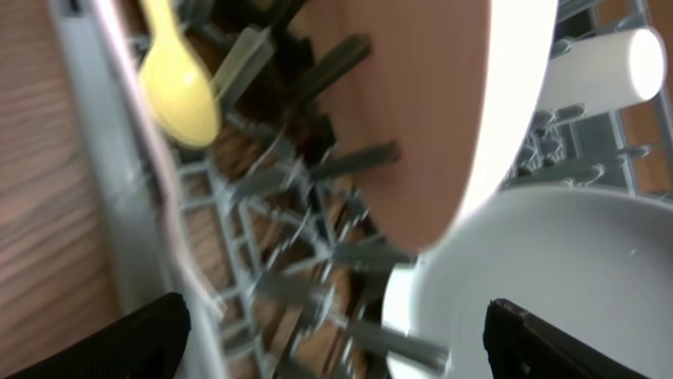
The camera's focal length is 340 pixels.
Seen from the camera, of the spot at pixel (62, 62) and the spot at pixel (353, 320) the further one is the spot at pixel (353, 320).
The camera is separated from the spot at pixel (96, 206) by 17.5 cm.
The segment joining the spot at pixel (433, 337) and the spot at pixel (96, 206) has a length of 20.1 cm.
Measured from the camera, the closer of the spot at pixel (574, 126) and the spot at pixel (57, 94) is the spot at pixel (57, 94).
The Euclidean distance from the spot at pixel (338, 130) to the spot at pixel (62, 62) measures 15.2 cm.
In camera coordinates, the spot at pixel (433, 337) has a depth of 20.4 cm.
